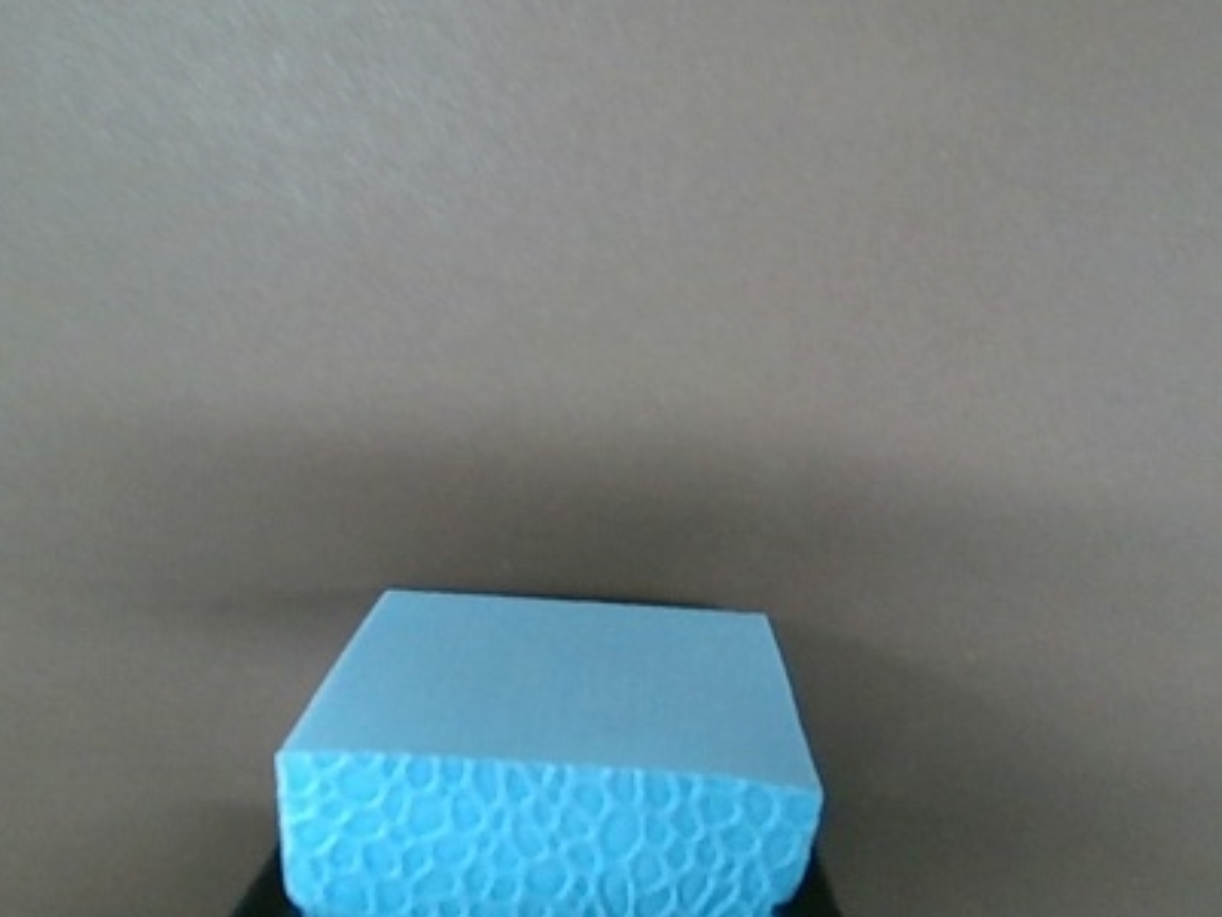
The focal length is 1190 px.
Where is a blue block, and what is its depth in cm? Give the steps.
Location: (550, 802)
Edges: (287, 865), (802, 865)
Apparent span = 802 - 287 = 515 px
Physical span: about 5.5 cm
Distance from the camera = focal length * physical span / apparent span = 1190 * 5.5 / 515 = 12.7 cm
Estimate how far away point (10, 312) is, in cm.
17.1
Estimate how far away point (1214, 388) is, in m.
0.20
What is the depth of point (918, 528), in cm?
19.4
